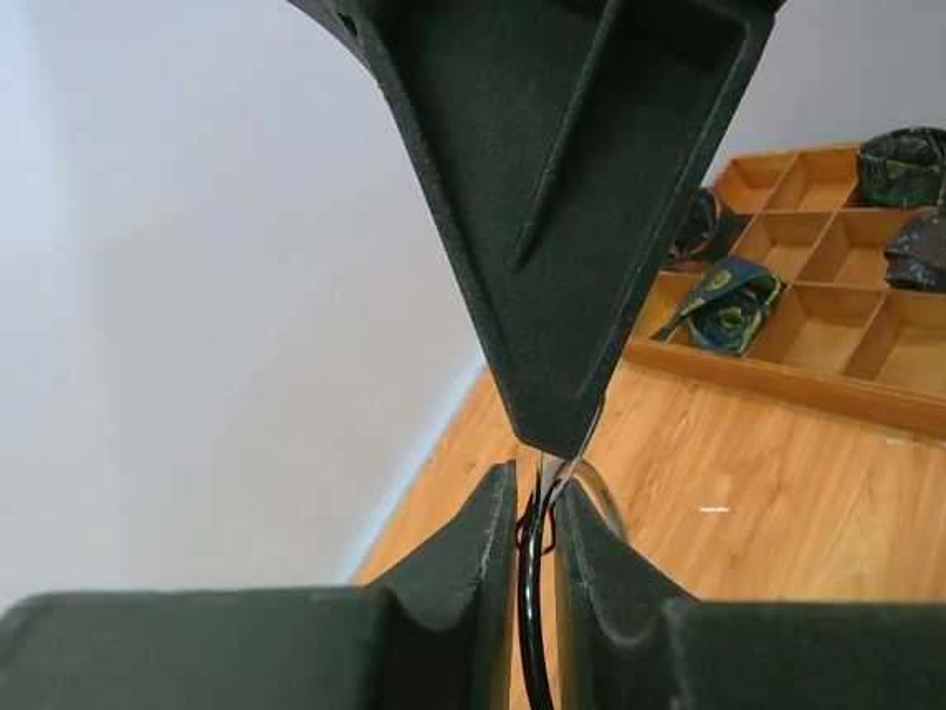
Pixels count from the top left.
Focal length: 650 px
Question: Where does the wooden compartment tray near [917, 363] sit, left or right, with respect to the gripper?
Options: right | left
Answer: right

Question: What is the depth value of the wooden compartment tray?
Options: 19.2 in | 31.8 in | 52.7 in
Answer: 19.2 in

